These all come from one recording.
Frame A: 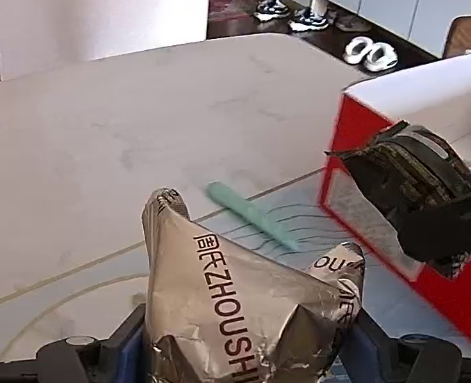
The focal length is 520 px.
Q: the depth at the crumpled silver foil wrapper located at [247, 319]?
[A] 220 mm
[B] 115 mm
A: B
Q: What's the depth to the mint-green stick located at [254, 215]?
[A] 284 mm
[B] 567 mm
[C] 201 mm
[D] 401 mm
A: D
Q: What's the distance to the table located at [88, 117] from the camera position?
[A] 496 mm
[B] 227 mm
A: A
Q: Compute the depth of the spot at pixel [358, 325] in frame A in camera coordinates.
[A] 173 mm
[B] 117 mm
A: B
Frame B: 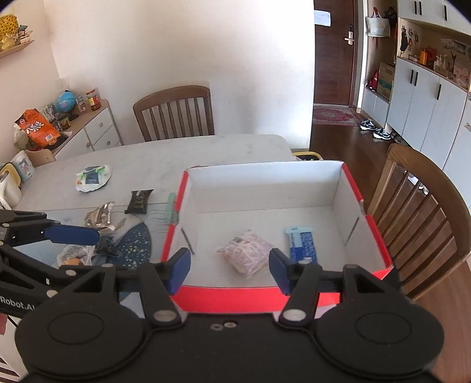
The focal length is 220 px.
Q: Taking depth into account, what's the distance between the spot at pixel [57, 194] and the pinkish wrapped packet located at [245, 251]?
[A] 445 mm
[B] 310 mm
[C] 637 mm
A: C
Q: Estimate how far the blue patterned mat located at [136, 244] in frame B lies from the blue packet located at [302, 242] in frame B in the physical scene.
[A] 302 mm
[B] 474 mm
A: A
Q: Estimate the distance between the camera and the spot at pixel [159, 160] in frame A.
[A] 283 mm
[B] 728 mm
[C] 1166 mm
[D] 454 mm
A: D
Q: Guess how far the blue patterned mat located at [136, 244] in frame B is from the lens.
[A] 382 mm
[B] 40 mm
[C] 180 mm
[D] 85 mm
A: A
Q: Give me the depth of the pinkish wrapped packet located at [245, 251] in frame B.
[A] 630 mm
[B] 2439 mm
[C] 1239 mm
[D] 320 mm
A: D
